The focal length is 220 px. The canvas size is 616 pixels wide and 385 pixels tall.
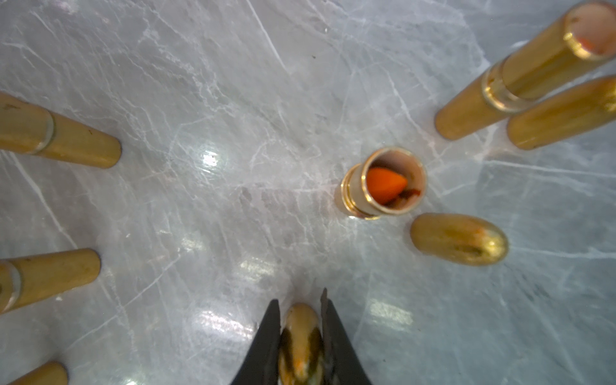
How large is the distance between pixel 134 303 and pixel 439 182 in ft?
0.554

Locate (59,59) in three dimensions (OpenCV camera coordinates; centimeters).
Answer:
(-14.6, -7.2, 13.0)

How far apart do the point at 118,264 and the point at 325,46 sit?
0.159 meters

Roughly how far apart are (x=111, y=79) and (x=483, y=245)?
19.7cm

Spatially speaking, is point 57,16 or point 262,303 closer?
point 262,303

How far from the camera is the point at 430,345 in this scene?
10.3 centimetres

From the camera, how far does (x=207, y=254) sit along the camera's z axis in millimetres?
113

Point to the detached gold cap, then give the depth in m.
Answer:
(300, 336), 0.085 m

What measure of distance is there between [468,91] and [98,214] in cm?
19.1

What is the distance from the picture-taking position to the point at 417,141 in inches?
4.48

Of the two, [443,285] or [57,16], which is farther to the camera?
[57,16]

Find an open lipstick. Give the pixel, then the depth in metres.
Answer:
[383,183], 0.058 metres

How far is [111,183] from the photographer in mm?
120

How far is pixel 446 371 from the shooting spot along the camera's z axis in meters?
0.102

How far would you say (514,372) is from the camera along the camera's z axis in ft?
0.329

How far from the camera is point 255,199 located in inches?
4.52

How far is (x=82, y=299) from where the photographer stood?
0.114 metres

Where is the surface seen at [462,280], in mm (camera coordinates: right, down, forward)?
(79, 42, 106)
